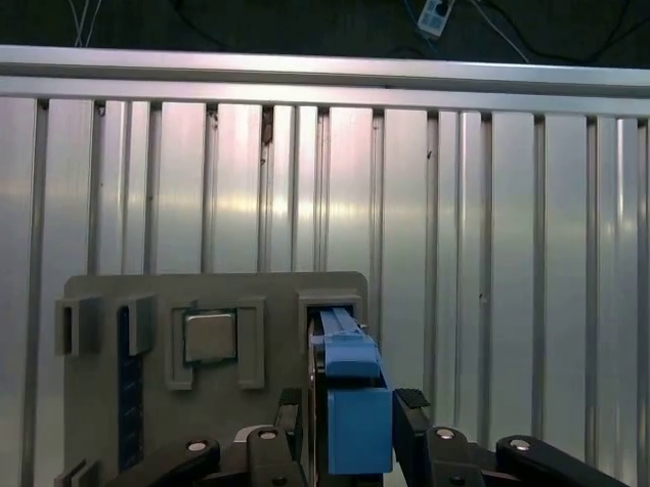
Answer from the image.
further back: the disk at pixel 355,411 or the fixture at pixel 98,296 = fixture
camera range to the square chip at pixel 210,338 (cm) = 26.5
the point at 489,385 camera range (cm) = 28.7
